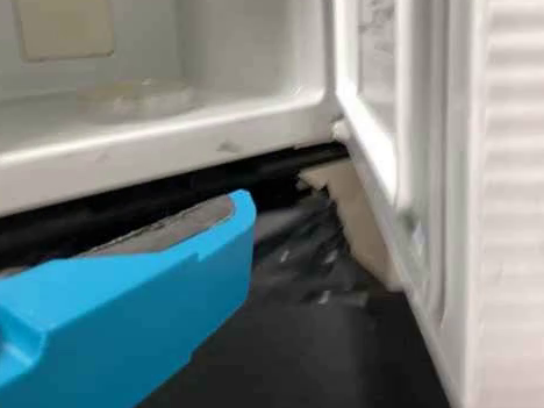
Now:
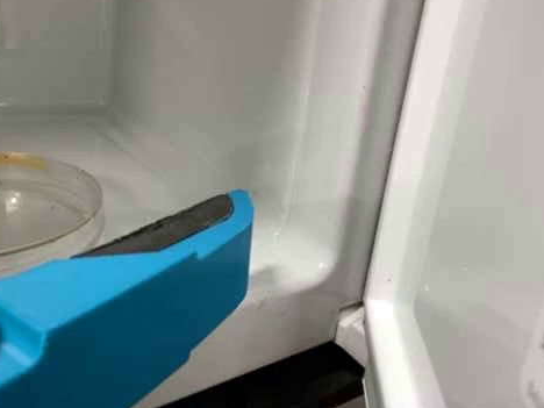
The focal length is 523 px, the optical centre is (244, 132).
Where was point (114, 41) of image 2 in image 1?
[180, 35]
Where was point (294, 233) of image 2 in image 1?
[304, 90]
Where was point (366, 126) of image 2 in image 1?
[325, 26]
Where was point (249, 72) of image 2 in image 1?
[267, 22]
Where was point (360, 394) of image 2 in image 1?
[347, 157]
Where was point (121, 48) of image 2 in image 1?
[185, 38]
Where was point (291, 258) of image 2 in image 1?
[304, 100]
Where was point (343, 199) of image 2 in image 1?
[322, 63]
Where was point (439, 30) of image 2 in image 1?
out of view
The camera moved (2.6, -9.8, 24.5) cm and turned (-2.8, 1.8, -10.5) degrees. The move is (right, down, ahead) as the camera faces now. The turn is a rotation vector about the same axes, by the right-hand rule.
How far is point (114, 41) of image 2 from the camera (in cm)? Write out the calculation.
Match in image 1: (180, 35)
Lens distortion: small
Without the rotation = (180, 35) rotated by (2.8, -1.8, 10.5) degrees = (184, -4)
Parallax in x = 184 - 114 = 70 px
Pixels from centre = 184 - 244 = -60 px
Depth = (focal length * move right - pixels from centre * move ahead) / parallax = (523 * 2.6 - (-60) * 24.5) / 70 = (1359.8 - (-1470)) / 70 = 2829.8 / 70 = 40.4 cm
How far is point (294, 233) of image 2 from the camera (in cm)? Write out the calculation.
Match in image 1: (304, 90)
Lens distortion: small
Without the rotation = (304, 90) rotated by (2.8, -1.8, 10.5) degrees = (297, 75)
Parallax in y = 75 - 233 = -158 px
Pixels from centre = 75 - 132 = -57 px
Depth = (focal length * move down - pixels from centre * move ahead) / parallax = (523 * (-9.8) - (-57) * 24.5) / (-158) = (-5125.4 - (-1396.5)) / (-158) = -3728.9 / (-158) = 23.6 cm
